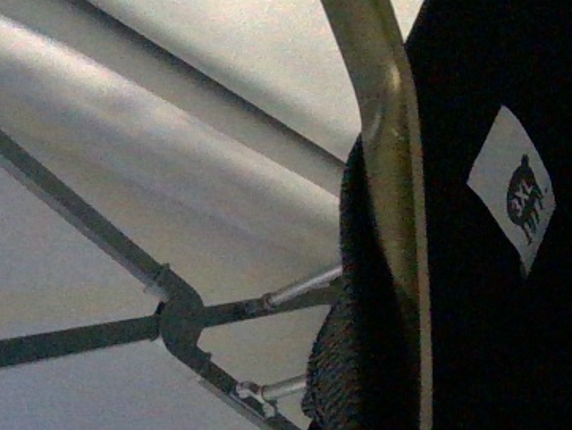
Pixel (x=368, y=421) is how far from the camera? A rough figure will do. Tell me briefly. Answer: Pixel (x=368, y=421) has a depth from the camera of 0.07 meters.
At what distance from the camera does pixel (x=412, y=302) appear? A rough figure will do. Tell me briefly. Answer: From the lens, pixel (x=412, y=302) is about 0.07 meters away.
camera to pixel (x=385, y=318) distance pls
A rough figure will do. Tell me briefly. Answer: The picture puts pixel (x=385, y=318) at a depth of 0.07 meters.
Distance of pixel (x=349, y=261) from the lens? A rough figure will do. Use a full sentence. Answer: Seen from the camera, pixel (x=349, y=261) lies at a depth of 0.08 meters.
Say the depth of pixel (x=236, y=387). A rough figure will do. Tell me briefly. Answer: Pixel (x=236, y=387) sits 1.03 meters from the camera.
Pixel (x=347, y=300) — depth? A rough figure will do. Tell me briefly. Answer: The z-distance from the camera to pixel (x=347, y=300) is 0.07 meters.
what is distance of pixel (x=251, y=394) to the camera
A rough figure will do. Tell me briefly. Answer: The depth of pixel (x=251, y=394) is 1.03 meters.
